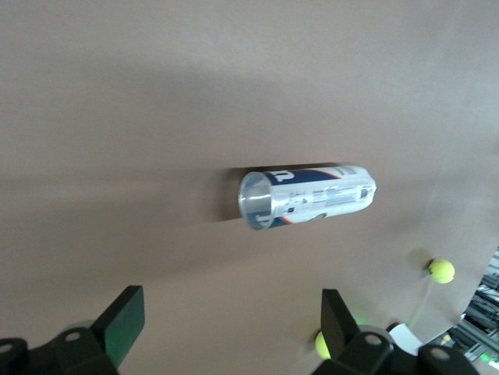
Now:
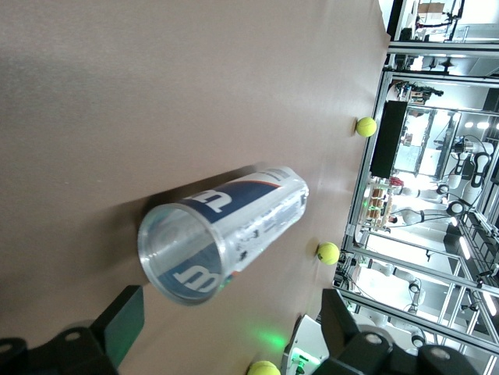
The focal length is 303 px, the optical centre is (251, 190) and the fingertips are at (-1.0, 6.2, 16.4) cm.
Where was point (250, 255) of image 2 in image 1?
[297, 212]
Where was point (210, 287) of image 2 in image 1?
[266, 223]
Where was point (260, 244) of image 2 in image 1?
[308, 209]
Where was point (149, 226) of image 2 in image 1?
[246, 183]
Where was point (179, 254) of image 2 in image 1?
[258, 202]
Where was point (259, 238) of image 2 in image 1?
[306, 204]
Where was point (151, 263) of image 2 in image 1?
[243, 202]
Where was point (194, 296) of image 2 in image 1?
[258, 226]
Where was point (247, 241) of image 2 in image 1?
[295, 202]
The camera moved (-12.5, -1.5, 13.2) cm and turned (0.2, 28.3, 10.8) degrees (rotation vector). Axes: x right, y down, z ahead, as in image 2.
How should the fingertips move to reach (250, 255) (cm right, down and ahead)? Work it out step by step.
Match in image 1: (297, 212)
Lens distortion: small
Corrected for the turn = (297, 212) rotated by (-0.2, -28.3, -10.8) degrees = (147, 219)
Parallax in x = 147 − 250 = -103 px
Pixels from centre = 147 − 251 = -104 px
Depth = (focal length × move right − pixels from centre × move ahead) ÷ parallax = (303 × (-12.5) − (-104) × 13.2) ÷ (-103) = (-3787.5 − (-1372.8)) ÷ (-103) = -2414.7 ÷ (-103) = 23.4 cm
Right of the camera = (x − centre x) × depth ÷ focal length = (250 − 251) × 23.4 ÷ 303 = -0.1 cm
Down from the camera = (y − centre y) × depth ÷ focal length = (255 − 190) × 23.4 ÷ 303 = 5.0 cm
Offset = (right, down, depth) − fingertips = (-0.1, 5.0, 23.4) − (-1.0, 6.2, 16.4) = (0.9, -1.2, 7.0) cm
Between the fingers? no
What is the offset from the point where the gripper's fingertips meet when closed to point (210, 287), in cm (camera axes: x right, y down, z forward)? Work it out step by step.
Match in image 1: (266, 223)
Lens distortion: small
Corrected for the turn = (266, 223) rotated by (-0.2, -28.3, -10.8) degrees = (115, 239)
Parallax in x = 115 − 210 = -95 px
Pixels from centre = 115 − 251 = -136 px
Depth = (focal length × move right − pixels from centre × move ahead) ÷ parallax = (303 × (-12.5) − (-136) × 13.2) ÷ (-95) = (-3787.5 − (-1795.2)) ÷ (-95) = -1992.3 ÷ (-95) = 21.0 cm
Right of the camera = (x − centre x) × depth ÷ focal length = (210 − 251) × 21.0 ÷ 303 = -2.8 cm
Down from the camera = (y − centre y) × depth ÷ focal length = (287 − 190) × 21.0 ÷ 303 = 6.7 cm
Offset = (right, down, depth) − fingertips = (-2.8, 6.7, 21.0) − (-1.0, 6.2, 16.4) = (-1.8, 0.5, 4.6) cm
Between the fingers? no
